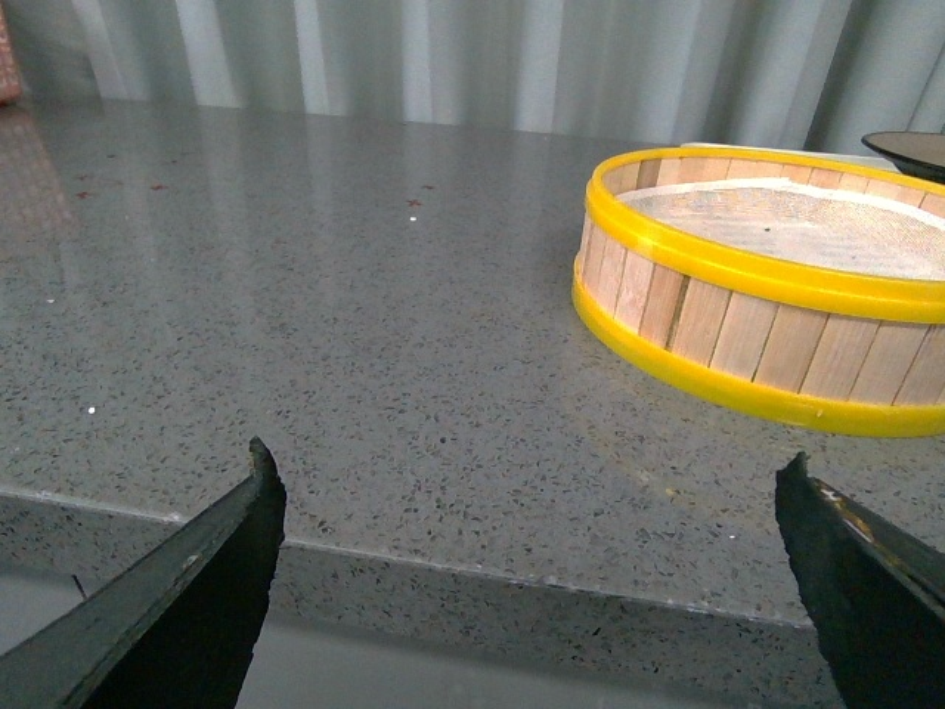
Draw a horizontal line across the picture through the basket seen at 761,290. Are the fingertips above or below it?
below
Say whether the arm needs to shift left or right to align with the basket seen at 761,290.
right
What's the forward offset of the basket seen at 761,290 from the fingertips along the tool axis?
about 12.8 cm
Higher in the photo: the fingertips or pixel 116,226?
pixel 116,226
